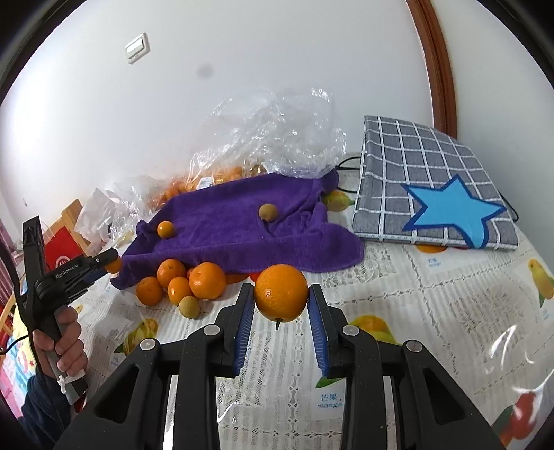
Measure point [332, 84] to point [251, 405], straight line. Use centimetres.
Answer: About 61 cm.
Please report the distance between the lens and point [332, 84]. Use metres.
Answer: About 0.42 m.
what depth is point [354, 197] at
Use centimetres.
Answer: About 33 cm.
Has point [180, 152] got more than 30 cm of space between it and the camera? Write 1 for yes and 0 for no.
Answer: 1
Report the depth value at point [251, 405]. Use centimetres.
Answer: About 13 cm.
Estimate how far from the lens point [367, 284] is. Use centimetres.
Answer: About 20 cm.
